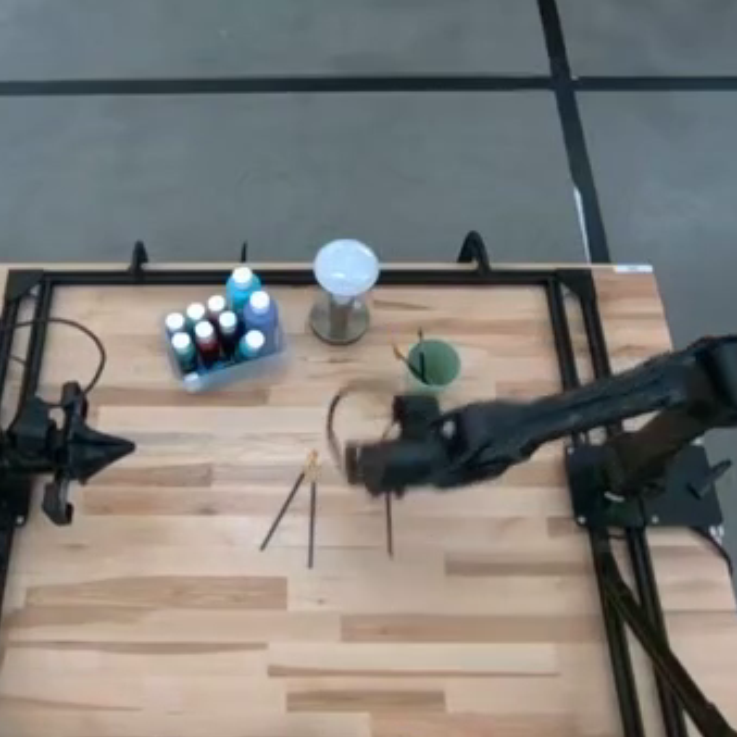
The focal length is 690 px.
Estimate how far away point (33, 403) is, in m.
0.815
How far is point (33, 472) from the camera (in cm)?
85.1
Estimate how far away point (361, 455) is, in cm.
85.4
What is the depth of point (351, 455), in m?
0.858
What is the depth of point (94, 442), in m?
0.865
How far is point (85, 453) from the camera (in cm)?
84.5
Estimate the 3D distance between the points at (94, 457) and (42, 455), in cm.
6.1
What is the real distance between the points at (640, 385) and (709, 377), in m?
0.084
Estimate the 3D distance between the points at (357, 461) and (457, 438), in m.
0.161
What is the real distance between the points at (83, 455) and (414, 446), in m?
0.396
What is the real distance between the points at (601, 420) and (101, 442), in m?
0.571
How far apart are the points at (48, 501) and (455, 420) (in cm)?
46.6
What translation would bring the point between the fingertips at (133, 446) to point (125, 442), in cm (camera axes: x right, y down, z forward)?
-1.0, -0.6, -0.4
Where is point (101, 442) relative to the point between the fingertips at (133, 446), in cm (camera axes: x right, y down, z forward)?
-4.0, -0.6, -0.3
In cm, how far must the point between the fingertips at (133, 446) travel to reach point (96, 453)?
4.5
